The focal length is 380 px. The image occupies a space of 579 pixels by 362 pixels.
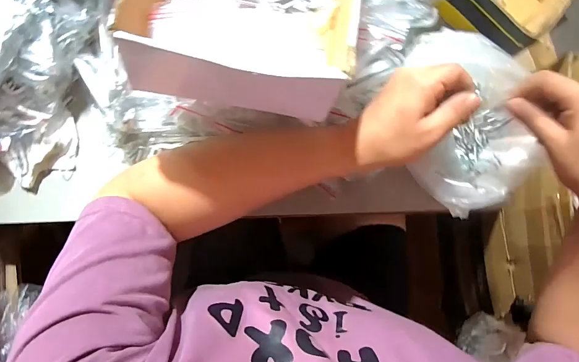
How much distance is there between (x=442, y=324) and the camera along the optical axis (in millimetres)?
746

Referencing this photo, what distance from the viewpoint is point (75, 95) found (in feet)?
1.243

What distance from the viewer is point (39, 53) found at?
1.096 feet

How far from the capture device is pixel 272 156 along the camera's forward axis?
12.39 inches

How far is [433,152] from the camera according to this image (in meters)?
0.340

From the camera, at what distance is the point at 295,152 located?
1.038ft

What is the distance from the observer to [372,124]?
0.958 feet

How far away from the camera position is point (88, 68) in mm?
358

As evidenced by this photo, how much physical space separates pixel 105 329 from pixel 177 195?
5.01 inches

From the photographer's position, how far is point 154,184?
0.294 m

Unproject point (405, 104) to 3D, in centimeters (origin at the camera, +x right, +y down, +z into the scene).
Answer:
(8.7, -5.9, 27.5)

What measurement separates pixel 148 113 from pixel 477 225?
573mm

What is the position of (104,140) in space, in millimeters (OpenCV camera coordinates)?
(-204, -49, 387)

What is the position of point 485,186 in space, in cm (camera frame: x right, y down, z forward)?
(18.6, 0.2, 32.9)
